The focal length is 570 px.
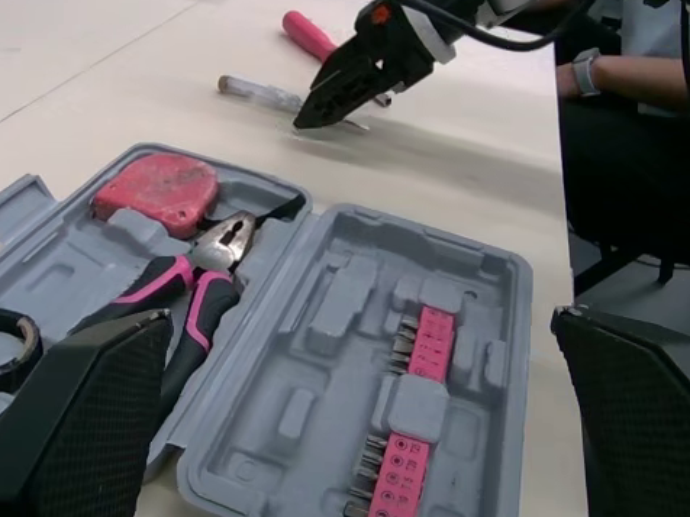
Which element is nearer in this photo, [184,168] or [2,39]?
[184,168]

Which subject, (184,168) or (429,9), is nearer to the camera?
(184,168)

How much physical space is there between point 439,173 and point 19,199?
0.897 feet

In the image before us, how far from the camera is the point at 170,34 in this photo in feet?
1.815

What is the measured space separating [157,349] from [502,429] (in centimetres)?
18.3

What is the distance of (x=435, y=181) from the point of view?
0.410 meters

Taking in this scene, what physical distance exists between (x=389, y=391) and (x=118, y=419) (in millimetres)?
178

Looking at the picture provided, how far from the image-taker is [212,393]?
22.6cm

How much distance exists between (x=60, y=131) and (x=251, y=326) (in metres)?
0.239

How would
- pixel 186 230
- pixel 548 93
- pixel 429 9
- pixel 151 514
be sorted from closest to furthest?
pixel 151 514 < pixel 186 230 < pixel 429 9 < pixel 548 93

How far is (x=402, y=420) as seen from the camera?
227 mm

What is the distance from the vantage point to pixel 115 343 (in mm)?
75

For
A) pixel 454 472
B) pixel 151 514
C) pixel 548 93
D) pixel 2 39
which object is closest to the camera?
pixel 151 514

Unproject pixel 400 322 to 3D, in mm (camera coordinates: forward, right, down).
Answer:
(280, 27, 32)

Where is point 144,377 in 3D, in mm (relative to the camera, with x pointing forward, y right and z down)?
(85, -31, 18)

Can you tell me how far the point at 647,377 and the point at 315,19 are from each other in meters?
0.633

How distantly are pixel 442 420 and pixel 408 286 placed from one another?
83 mm

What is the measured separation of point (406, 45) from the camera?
39.3 cm

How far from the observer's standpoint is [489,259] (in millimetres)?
324

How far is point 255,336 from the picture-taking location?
0.252 meters

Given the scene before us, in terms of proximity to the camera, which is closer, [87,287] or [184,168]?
[87,287]

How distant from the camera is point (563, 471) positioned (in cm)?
24.4

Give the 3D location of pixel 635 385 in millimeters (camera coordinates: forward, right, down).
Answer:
(78, 40, 18)
